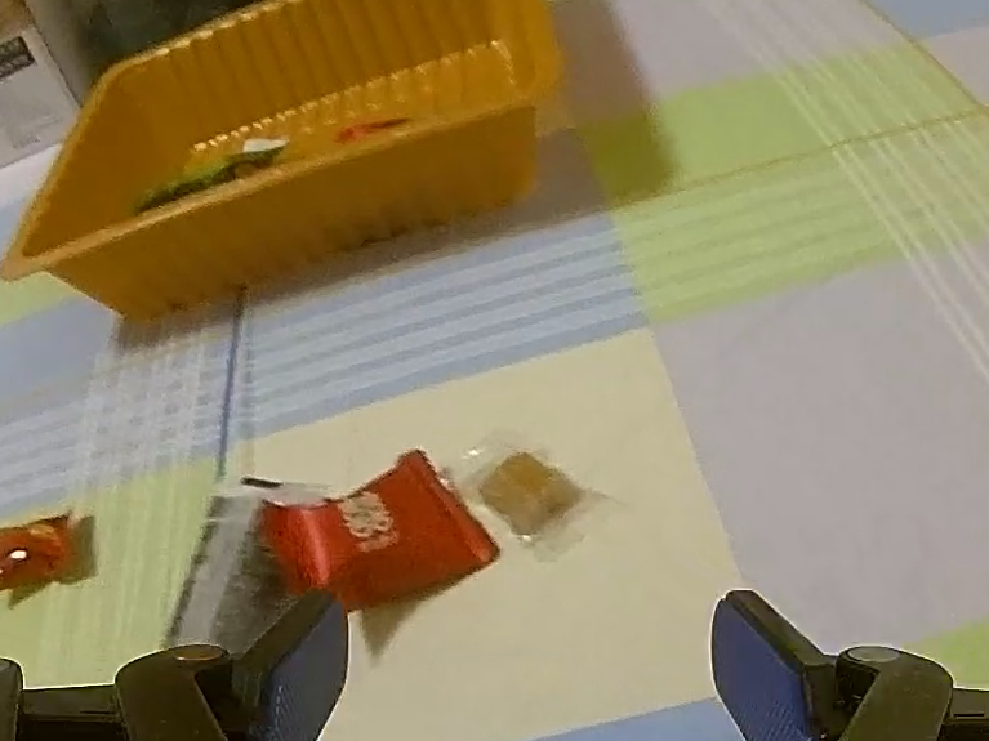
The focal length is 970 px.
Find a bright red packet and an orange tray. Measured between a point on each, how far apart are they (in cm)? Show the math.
Bright red packet: at (404, 536), depth ≈ 29.1 cm
Orange tray: at (433, 36), depth ≈ 53.2 cm
Difference in the image plane ≈ 24.7 cm
Depth difference = 53.2 − 29.1 = 24.1 cm
Distance = √(difference in the image plane² + depth difference²) = √(24.7² + 24.1²) = 34.5 cm
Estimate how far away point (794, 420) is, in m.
0.304
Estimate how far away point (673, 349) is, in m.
0.341
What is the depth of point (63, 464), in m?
0.395
